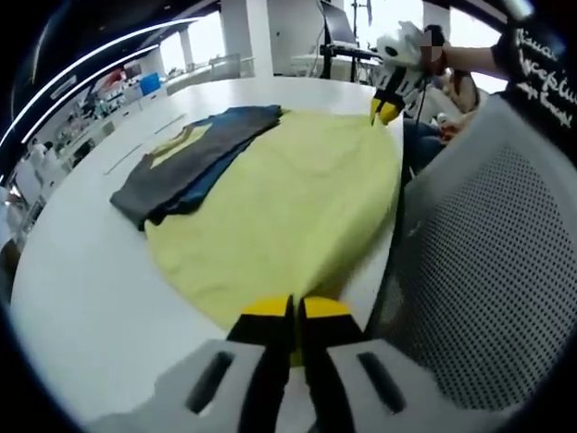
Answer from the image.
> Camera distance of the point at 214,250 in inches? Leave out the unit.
6.8
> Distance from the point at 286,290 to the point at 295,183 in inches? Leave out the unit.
4.9
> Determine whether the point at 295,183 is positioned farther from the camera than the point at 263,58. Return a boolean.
False
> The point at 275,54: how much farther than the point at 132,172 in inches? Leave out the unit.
140.2
